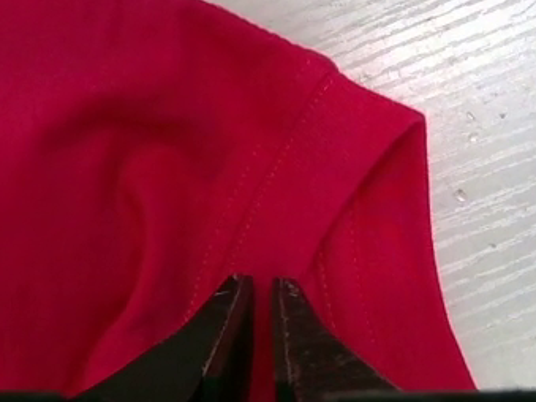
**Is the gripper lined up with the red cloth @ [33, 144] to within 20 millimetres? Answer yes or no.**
No

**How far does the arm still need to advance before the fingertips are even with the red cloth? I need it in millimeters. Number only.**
13

